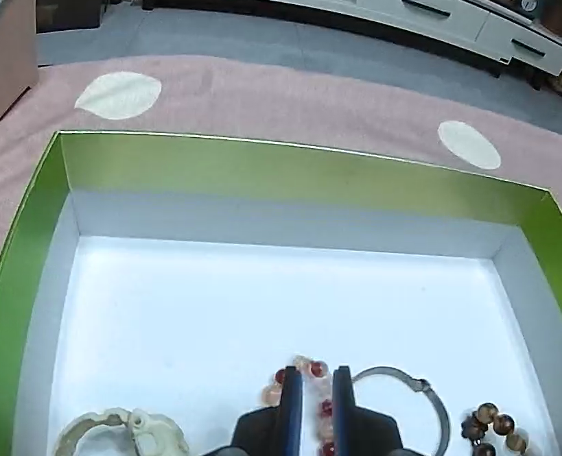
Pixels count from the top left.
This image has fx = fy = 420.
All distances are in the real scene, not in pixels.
Question: How far is point (86, 273) from point (381, 81)?
Answer: About 56.0 inches.

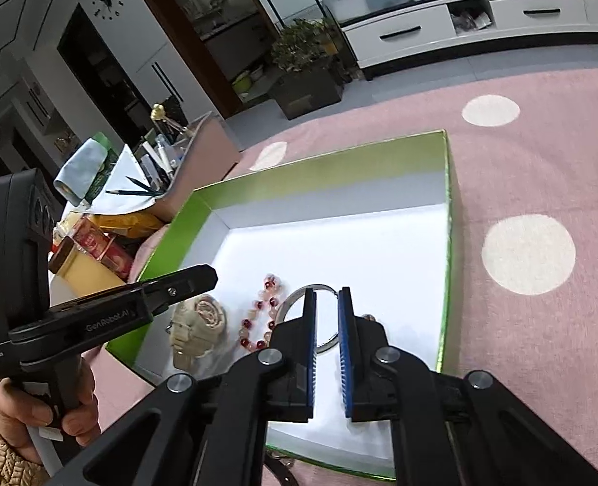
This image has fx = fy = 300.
Question: How far is point (303, 347) from point (290, 57)?
Answer: About 77.8 inches.

